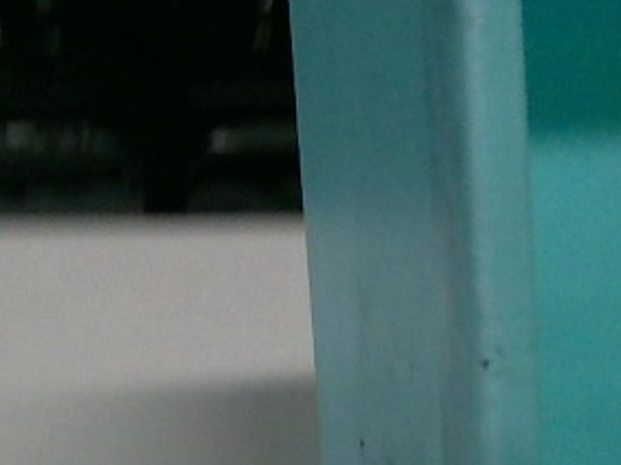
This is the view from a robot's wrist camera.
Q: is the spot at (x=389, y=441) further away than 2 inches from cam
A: Yes.
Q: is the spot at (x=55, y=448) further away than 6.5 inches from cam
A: Yes.
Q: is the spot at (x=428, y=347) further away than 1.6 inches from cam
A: Yes.
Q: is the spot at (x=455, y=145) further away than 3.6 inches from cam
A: No.
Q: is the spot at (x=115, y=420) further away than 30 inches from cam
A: No.
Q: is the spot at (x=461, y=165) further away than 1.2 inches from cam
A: Yes.
